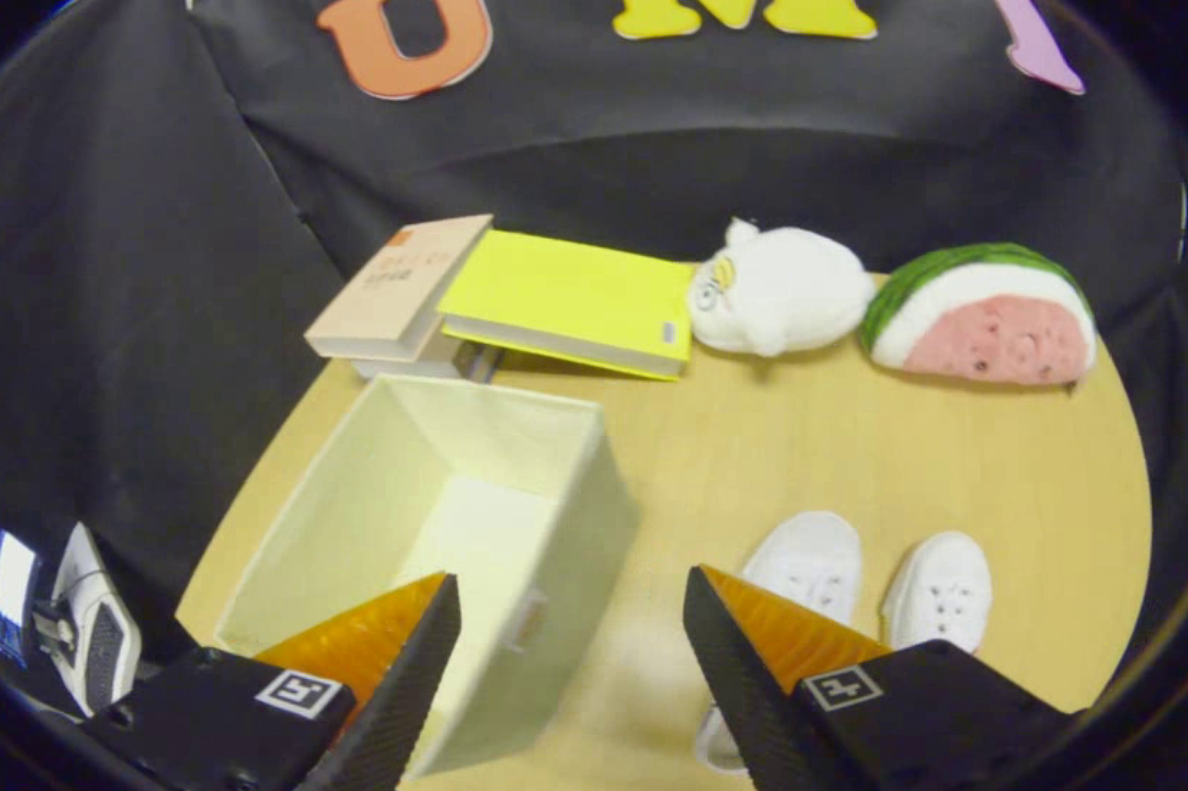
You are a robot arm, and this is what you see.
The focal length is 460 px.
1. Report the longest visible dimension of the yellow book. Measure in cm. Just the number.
24.6
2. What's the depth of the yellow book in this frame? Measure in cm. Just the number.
45.8
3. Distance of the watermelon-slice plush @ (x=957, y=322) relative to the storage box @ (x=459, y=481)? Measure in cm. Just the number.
51.7
